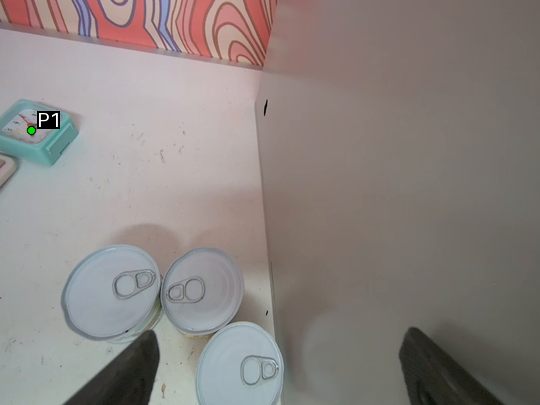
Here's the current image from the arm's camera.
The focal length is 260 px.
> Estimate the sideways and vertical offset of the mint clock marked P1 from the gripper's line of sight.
28.9 centimeters to the left, 1.8 centimeters up
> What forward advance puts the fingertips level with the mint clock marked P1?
24.9 centimeters
